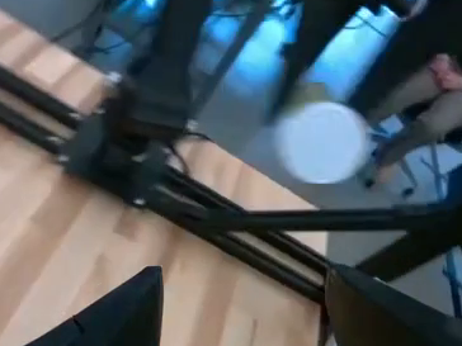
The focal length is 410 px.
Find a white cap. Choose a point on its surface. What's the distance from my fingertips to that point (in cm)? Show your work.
Where the fingertips would meet: at (245, 285), depth ≈ 11.0 cm
White cap: at (323, 142), depth ≈ 13.0 cm
Forward = object depth − fingertip depth = 13.0 − 11.0 = 2.0 cm
Right of the fingertips ≈ 2.7 cm
Down from the fingertips ≈ -4.2 cm
Total distance = √(forward² + right² + down²) = √(2.0² + 2.7² + (-4.2)²) = 5.4 cm
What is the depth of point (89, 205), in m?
0.511
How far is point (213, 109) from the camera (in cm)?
212.9
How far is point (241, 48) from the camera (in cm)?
236.2
